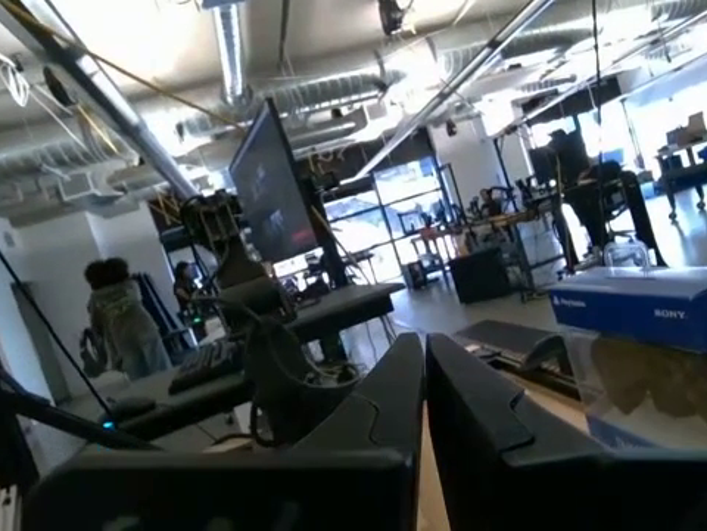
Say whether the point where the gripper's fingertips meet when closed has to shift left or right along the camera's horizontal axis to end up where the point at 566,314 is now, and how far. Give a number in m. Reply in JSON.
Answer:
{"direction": "right", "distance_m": 0.190}

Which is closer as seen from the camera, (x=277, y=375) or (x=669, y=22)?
(x=277, y=375)

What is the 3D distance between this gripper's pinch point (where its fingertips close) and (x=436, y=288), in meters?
5.63

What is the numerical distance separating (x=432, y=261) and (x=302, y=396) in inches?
200.05

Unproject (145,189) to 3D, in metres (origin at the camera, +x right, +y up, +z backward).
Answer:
(-2.203, 0.805, -5.201)

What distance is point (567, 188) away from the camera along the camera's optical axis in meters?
4.32

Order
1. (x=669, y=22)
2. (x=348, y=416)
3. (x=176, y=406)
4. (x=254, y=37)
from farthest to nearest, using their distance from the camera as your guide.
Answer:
1. (x=669, y=22)
2. (x=254, y=37)
3. (x=176, y=406)
4. (x=348, y=416)

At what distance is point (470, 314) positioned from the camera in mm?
4537

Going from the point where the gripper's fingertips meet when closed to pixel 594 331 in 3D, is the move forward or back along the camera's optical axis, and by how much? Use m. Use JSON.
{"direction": "forward", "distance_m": 0.304}

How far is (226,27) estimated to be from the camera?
128.01 inches

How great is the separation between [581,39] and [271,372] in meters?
5.78

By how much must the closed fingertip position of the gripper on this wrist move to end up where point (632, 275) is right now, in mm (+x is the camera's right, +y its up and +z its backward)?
(226, 11, -290)

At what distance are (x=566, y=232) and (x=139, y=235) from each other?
4335mm

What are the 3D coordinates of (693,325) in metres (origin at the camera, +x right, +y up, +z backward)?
(0.231, -0.041, -0.306)

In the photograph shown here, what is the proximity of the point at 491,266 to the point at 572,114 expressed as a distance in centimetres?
205.6

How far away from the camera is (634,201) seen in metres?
4.11

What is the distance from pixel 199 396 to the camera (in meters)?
1.03

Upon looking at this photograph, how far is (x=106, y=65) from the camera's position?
12.260ft

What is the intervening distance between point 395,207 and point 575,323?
5199 millimetres

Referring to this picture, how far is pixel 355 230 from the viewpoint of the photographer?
18.204 feet

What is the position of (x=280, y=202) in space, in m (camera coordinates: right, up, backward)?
(-0.194, 0.169, -1.303)

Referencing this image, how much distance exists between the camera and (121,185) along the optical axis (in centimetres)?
508.9

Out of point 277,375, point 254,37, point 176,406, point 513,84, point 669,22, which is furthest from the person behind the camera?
point 513,84

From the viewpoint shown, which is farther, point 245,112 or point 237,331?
point 245,112

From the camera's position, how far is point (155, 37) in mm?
3645

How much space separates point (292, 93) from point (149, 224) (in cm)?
203.3

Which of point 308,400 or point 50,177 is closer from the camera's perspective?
point 308,400
